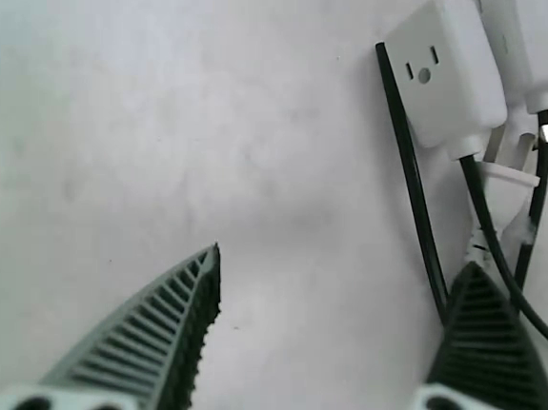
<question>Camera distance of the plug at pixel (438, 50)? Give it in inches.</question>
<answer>5.4 in.</answer>
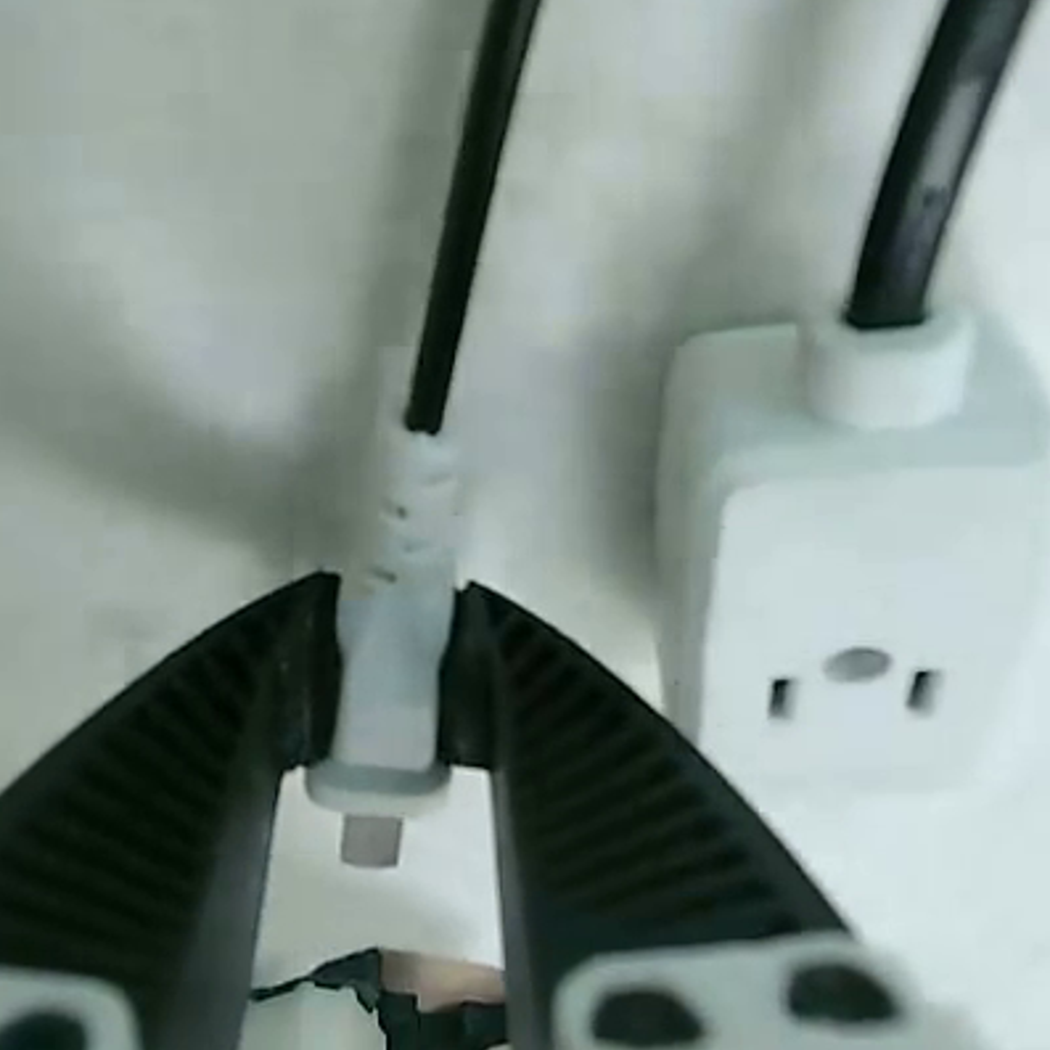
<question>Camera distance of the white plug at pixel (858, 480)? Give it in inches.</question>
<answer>3.7 in.</answer>
